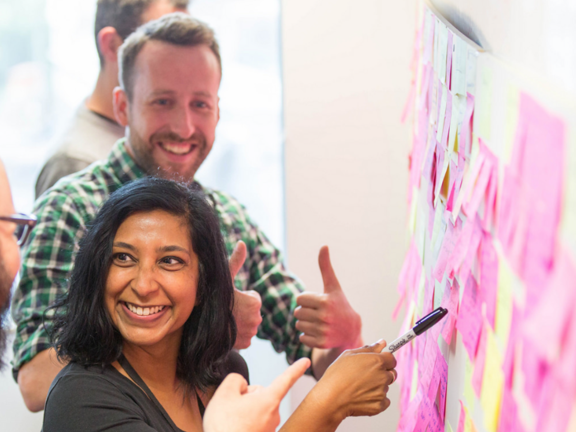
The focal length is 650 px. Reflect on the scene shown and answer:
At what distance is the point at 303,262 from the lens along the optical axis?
79.1 inches

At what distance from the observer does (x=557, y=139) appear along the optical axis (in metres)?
0.46

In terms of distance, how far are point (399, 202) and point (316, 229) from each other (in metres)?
0.26

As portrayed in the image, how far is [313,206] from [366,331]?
1.32ft

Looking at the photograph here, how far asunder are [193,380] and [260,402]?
263 millimetres

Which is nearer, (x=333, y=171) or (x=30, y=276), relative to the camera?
(x=30, y=276)

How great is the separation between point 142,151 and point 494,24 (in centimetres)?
124

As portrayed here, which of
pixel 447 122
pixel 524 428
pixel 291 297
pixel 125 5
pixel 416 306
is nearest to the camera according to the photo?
pixel 524 428

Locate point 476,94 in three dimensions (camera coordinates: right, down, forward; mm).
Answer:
(216, -139, 750)

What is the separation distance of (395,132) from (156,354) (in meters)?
1.11

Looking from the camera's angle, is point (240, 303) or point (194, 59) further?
point (194, 59)

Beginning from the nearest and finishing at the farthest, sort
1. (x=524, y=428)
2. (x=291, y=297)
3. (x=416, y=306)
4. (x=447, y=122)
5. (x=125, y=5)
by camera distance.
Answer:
(x=524, y=428)
(x=447, y=122)
(x=416, y=306)
(x=291, y=297)
(x=125, y=5)

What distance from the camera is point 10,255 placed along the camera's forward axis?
0.95 m

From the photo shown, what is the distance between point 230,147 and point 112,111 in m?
0.43

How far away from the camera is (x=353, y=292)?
1957 millimetres

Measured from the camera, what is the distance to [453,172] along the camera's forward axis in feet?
2.91

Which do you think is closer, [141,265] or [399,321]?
[141,265]

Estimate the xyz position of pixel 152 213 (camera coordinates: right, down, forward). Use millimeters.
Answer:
(-210, -4, 1011)

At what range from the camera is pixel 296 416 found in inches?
35.2

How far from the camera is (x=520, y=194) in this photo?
0.56m

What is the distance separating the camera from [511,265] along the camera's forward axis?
59 cm

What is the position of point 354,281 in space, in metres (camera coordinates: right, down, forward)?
(0.20, 0.20, 1.96)

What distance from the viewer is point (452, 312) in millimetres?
877
